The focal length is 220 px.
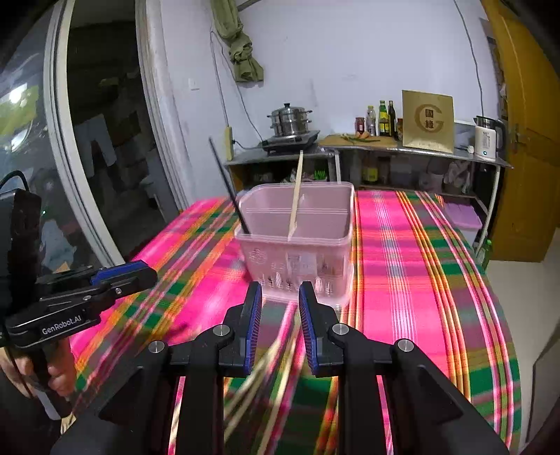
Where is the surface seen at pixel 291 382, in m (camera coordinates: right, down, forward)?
(0.014, 0.163, 0.198)

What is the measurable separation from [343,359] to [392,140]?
51.83 inches

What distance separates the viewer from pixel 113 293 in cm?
12.3

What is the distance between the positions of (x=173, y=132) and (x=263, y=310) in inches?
46.22

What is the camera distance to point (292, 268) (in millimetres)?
268

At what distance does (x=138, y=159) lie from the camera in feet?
8.15

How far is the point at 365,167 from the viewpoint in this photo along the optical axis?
1338mm

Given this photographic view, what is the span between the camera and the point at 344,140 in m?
1.10

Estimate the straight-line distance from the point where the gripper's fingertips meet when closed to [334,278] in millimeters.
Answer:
140

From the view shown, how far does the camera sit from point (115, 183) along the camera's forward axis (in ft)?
7.37

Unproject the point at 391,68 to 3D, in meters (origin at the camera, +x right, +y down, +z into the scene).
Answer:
(0.757, -1.121, 0.968)

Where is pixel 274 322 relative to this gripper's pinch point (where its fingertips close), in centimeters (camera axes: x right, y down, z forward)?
(-0.6, 8.2, 14.5)

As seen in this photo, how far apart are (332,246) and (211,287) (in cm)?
22.8

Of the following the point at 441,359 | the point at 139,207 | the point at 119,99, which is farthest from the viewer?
the point at 139,207

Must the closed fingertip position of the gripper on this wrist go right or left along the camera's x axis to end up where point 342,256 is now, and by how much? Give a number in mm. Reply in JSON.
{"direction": "right", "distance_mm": 70}

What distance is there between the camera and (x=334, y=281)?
0.26 m

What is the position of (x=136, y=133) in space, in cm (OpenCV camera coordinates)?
(-195.9, -139.9, 225.6)

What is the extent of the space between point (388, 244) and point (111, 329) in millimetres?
544

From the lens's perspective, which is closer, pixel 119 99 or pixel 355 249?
pixel 355 249

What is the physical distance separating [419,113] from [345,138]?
1.536 ft

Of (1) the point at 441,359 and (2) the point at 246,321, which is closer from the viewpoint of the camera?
(2) the point at 246,321

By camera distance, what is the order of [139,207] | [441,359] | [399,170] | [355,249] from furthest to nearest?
[139,207] → [399,170] → [355,249] → [441,359]

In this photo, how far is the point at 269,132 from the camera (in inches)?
63.82

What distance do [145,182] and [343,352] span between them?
275.3 cm

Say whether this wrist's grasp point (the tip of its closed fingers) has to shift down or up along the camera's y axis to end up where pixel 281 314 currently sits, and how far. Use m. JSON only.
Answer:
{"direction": "down", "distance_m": 0.074}

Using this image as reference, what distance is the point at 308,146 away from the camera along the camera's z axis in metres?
1.24

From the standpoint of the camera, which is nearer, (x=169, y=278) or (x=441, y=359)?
(x=441, y=359)
